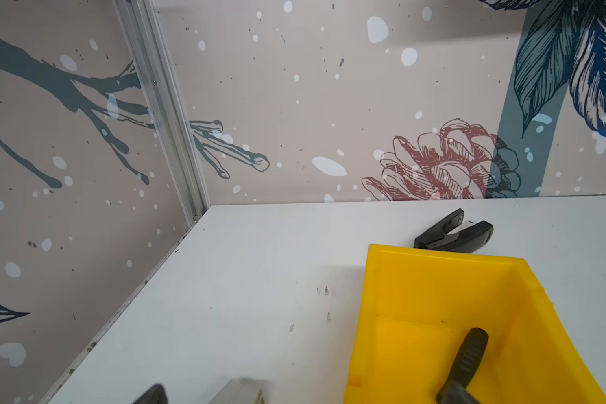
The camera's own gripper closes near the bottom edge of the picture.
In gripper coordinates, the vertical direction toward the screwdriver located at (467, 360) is down.
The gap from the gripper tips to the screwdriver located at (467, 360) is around 181 mm.
